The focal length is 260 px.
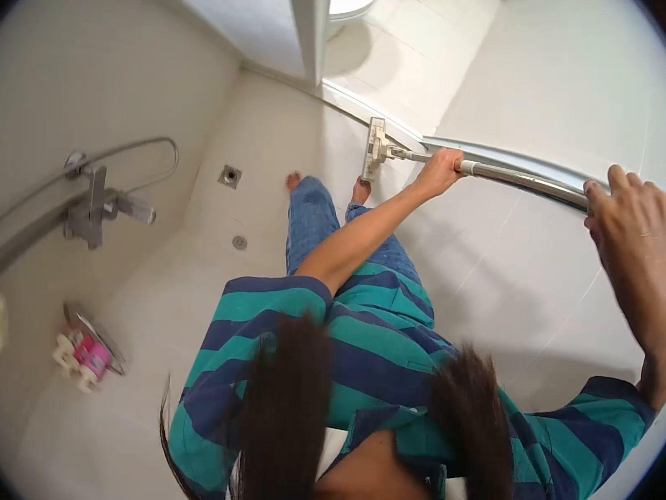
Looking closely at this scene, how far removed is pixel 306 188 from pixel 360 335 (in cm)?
52.2

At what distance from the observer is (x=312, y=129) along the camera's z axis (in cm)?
103.6

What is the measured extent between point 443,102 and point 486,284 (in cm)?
87.4

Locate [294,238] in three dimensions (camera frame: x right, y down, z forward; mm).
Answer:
(-88, -26, 583)

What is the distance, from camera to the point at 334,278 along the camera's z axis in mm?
318

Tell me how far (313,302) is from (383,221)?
16.1 centimetres

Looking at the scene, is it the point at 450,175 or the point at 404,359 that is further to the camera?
the point at 450,175

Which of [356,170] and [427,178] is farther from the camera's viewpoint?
[356,170]

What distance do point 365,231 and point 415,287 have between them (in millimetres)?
190

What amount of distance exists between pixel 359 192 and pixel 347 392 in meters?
1.03

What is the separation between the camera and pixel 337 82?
91.3cm

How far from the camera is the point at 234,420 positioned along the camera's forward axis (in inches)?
5.03

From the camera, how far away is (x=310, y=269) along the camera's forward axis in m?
0.31

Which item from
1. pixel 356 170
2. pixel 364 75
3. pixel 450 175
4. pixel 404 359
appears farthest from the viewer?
pixel 356 170

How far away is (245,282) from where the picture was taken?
0.29 m

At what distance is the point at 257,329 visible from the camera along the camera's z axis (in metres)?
0.21

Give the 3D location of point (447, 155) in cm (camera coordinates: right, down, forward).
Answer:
(19.6, -15.8, 38.3)

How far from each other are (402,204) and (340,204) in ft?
2.86

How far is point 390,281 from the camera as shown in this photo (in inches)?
16.55

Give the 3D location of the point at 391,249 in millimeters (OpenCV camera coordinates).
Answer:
(139, -2, 594)

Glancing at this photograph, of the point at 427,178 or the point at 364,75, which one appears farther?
the point at 364,75

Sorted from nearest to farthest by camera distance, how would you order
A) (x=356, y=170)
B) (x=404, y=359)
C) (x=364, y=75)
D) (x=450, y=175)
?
(x=404, y=359)
(x=450, y=175)
(x=364, y=75)
(x=356, y=170)

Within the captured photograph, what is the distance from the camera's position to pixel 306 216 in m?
0.60
